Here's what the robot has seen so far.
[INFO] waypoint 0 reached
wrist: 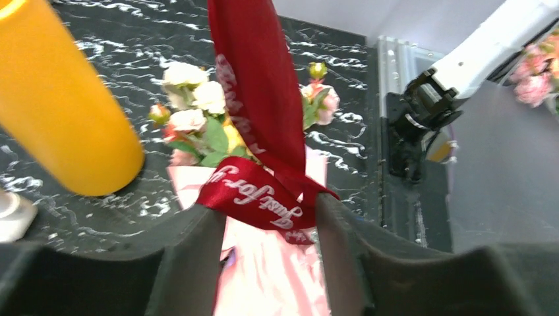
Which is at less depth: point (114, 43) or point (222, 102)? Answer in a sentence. Comparing point (114, 43) with point (222, 102), the nearer to the camera is point (222, 102).
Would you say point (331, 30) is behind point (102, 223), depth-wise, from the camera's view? yes
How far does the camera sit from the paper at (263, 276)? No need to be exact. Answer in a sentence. The paper at (263, 276) is at a depth of 343 mm.
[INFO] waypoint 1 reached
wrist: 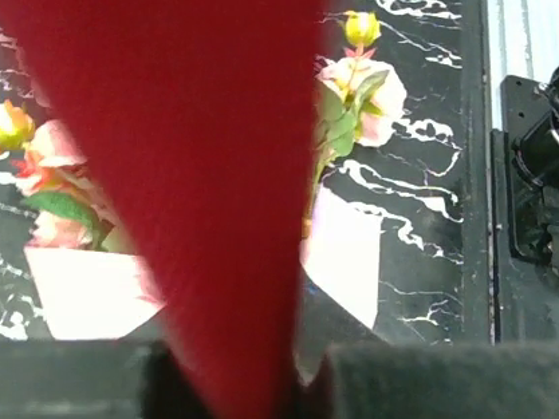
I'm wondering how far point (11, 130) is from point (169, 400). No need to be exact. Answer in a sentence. From point (169, 400) to point (11, 130) it is 370 mm.
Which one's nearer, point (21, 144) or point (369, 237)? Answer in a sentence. From the camera's viewpoint, the closer of point (21, 144) and point (369, 237) is point (21, 144).
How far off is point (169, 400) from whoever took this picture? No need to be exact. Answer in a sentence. Point (169, 400) is at a depth of 41 mm.
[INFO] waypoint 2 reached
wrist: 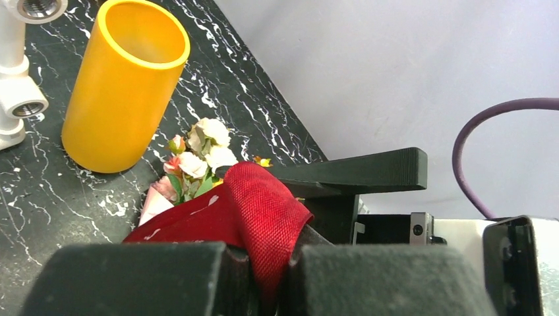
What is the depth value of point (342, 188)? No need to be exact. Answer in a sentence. Point (342, 188) has a depth from the camera of 169 mm.
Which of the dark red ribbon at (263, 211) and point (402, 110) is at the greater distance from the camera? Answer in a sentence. Depth comparison of the dark red ribbon at (263, 211) and point (402, 110): the farther is point (402, 110).
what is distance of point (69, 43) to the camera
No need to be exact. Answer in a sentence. Measured from the camera, point (69, 43) is 502 mm away.
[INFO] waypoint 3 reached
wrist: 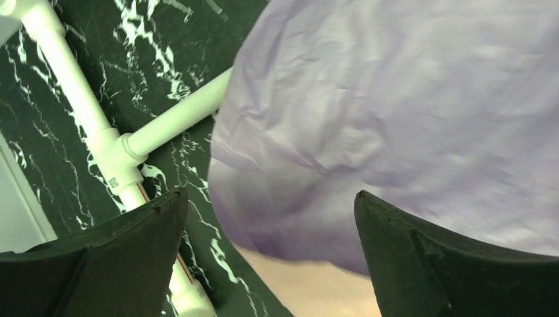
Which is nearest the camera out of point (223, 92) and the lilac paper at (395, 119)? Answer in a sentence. Comparing how far point (223, 92) and the lilac paper at (395, 119) are from the camera, the nearer is the lilac paper at (395, 119).
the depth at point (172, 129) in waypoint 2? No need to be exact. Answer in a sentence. Seen from the camera, point (172, 129) in waypoint 2 lies at a depth of 569 mm.
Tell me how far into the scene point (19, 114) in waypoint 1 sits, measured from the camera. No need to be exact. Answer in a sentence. From where the picture was taken, point (19, 114) in waypoint 1 is about 374 mm away.
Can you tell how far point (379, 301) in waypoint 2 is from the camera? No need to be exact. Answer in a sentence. Looking through the camera, point (379, 301) in waypoint 2 is about 30 mm away.
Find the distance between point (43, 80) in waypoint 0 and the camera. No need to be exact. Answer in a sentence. The scene depth at point (43, 80) in waypoint 0 is 249 mm.
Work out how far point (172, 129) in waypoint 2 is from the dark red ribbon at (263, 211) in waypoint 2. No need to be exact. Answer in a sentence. The segment joining point (172, 129) in waypoint 2 and the dark red ribbon at (263, 211) in waypoint 2 has a length of 532 mm.
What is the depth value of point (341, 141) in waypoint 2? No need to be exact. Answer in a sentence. The distance from the camera to point (341, 141) in waypoint 2 is 795 mm.
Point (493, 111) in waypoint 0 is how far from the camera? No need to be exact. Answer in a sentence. The depth of point (493, 111) in waypoint 0 is 642 mm.
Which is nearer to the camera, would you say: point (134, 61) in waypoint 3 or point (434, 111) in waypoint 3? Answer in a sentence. The nearer to the camera, of point (134, 61) in waypoint 3 and point (434, 111) in waypoint 3, is point (434, 111) in waypoint 3.
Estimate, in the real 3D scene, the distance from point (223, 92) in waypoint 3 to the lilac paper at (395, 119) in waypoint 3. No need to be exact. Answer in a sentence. The distance separating point (223, 92) in waypoint 3 and the lilac paper at (395, 119) in waypoint 3 is roughly 149 mm.
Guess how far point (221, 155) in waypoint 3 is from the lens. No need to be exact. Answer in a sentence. The camera is separated from point (221, 155) in waypoint 3 by 245 mm.
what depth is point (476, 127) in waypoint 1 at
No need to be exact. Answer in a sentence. The estimated depth of point (476, 127) in waypoint 1 from the camera is 551 mm.
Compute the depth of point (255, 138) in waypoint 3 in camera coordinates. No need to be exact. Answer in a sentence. Seen from the camera, point (255, 138) in waypoint 3 lies at a depth of 236 mm.
